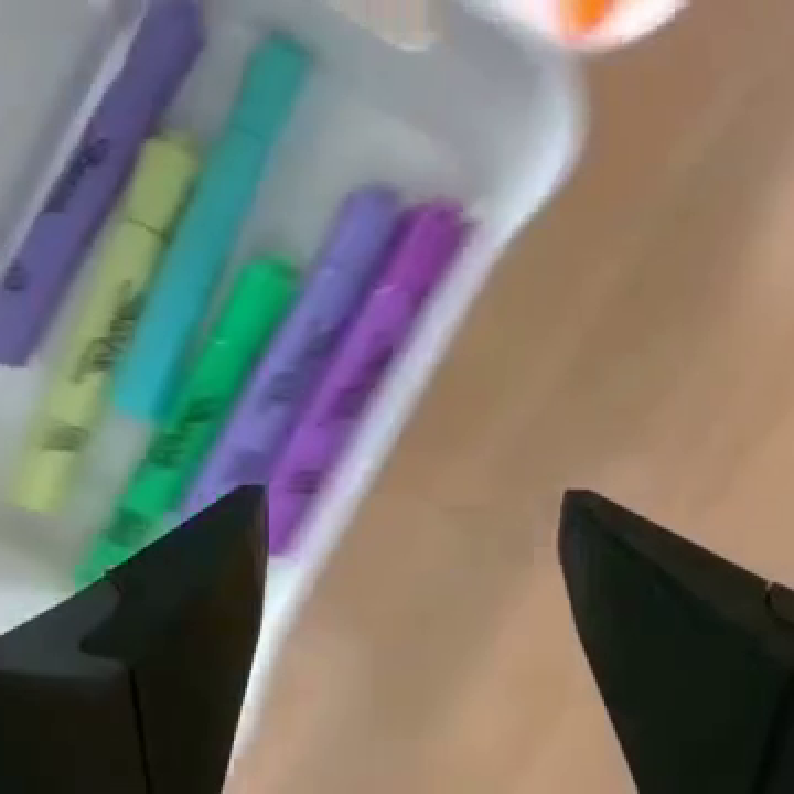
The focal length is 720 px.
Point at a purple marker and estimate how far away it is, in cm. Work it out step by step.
Location: (168, 43)
Opposite edges: (68, 166), (118, 193)
Apparent span = sqrt((118 - 68)**2 + (193 - 166)**2) = 57 px
Real span ~ 1.5 cm
Distance = focal length * real span / apparent span = 720 * 1.5 / 57 = 18.9 cm
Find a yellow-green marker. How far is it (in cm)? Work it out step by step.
Location: (168, 164)
Opposite edges: (29, 507), (175, 138)
Apparent span = sqrt((175 - 29)**2 + (507 - 138)**2) = 397 px
Real span ~ 11.8 cm
Distance = focal length * real span / apparent span = 720 * 11.8 / 397 = 21.4 cm
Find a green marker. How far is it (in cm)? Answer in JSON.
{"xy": [265, 285], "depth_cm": 20.7}
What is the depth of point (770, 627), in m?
0.066
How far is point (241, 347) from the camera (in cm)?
20.9
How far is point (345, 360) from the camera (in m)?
0.209
